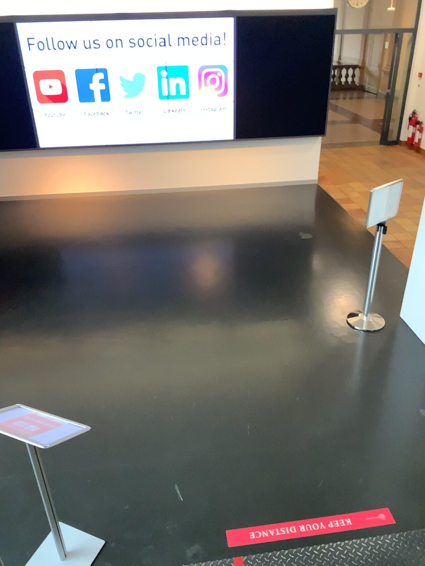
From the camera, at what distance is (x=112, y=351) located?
418 centimetres

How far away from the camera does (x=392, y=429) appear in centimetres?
334

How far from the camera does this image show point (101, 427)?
11.1ft

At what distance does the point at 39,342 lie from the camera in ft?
14.1

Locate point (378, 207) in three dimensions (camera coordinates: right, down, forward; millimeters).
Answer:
(1471, -609, 4152)

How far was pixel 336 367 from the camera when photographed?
3.95 metres

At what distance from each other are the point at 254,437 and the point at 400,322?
2.02 metres

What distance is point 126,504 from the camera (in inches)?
112

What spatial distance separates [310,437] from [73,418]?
171 cm

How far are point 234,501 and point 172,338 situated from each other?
175cm

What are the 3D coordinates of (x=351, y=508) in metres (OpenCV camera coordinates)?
(0.84, 1.38, 2.81)

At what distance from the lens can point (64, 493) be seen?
2.93 m

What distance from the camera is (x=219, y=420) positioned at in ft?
11.3

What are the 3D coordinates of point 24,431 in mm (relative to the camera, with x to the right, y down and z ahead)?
(-814, 671, 2047)

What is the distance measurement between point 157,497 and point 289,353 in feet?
5.69

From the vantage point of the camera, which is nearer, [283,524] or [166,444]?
[283,524]

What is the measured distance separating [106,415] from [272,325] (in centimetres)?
179

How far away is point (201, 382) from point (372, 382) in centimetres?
136

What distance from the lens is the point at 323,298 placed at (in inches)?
193
